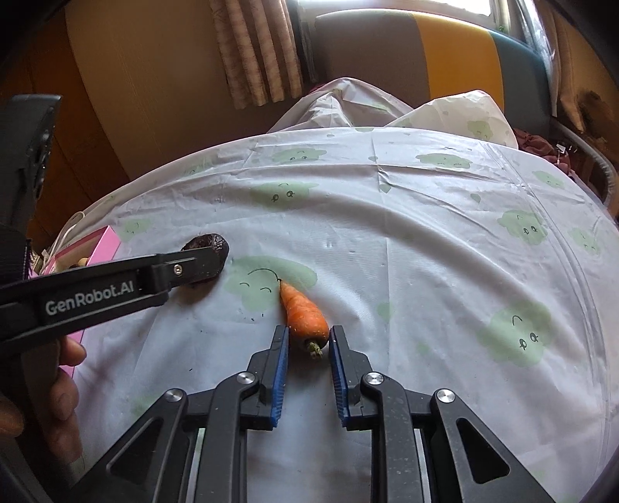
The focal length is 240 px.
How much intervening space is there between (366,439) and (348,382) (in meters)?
0.045

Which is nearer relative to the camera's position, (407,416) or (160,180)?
(407,416)

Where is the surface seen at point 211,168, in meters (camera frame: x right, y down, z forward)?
(-0.141, -0.149, 0.304)

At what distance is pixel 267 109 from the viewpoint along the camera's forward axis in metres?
0.914

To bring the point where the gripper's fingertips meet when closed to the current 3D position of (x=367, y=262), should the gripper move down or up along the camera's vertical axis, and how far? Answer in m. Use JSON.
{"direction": "up", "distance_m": 0.042}

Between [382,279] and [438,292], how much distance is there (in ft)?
0.126

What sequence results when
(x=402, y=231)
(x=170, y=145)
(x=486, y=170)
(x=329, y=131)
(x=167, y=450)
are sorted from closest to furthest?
(x=167, y=450) < (x=402, y=231) < (x=486, y=170) < (x=329, y=131) < (x=170, y=145)

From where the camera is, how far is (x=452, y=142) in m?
0.256

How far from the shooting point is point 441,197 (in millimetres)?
187

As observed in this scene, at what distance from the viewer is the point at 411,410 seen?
63mm

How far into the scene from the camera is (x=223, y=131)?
104.5 centimetres

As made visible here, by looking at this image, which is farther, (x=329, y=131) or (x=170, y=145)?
(x=170, y=145)

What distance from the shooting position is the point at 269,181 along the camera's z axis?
0.780 ft

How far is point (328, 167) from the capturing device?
0.789 feet

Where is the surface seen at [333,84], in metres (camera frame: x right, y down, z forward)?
(0.073, -0.517, 0.512)

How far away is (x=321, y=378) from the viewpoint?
0.379ft

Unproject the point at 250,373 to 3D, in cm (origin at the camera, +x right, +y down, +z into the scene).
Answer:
(-2.1, 3.8, 8.1)

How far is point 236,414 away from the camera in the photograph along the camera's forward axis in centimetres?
6.1

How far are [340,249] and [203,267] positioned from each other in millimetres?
94

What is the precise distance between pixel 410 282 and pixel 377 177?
0.126m

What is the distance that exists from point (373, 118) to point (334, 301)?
0.598 meters

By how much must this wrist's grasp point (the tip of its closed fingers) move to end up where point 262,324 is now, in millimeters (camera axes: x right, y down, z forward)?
(-29, -3, 14)

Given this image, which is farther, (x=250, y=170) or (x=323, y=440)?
(x=250, y=170)

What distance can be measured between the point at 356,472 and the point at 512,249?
0.189m

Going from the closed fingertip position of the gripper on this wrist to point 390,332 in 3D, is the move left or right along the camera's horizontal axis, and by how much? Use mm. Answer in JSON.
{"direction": "right", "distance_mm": 45}

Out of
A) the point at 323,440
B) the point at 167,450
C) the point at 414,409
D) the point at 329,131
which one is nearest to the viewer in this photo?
the point at 167,450

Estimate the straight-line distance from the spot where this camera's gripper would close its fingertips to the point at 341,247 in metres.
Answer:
0.071
